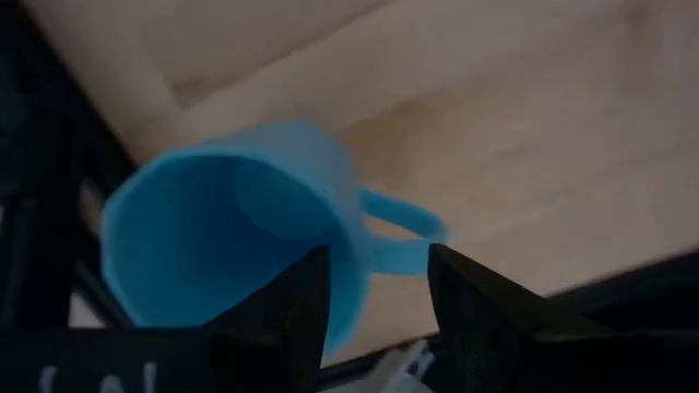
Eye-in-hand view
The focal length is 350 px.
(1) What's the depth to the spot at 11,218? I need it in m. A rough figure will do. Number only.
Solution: 0.15
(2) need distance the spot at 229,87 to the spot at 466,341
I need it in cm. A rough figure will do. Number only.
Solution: 17
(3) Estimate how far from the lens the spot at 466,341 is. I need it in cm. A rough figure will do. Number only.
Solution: 8
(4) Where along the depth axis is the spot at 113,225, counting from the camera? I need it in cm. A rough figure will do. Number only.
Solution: 12
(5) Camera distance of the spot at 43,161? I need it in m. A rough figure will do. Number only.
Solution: 0.17
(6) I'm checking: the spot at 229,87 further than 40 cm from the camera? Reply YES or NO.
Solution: NO.
